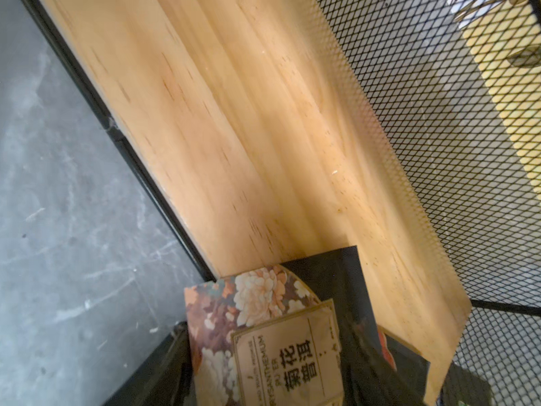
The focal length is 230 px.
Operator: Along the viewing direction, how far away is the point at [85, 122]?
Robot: The distance from the camera to the point at [85, 122] is 9.5 cm.
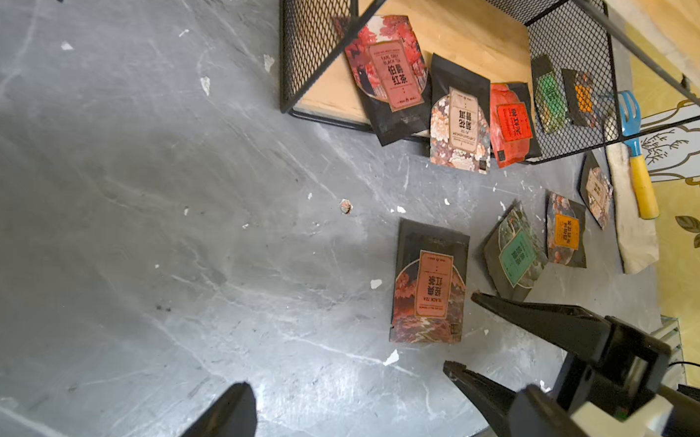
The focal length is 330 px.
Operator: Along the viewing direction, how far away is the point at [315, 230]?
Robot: The distance from the camera to the point at [315, 230] is 22.8 cm.
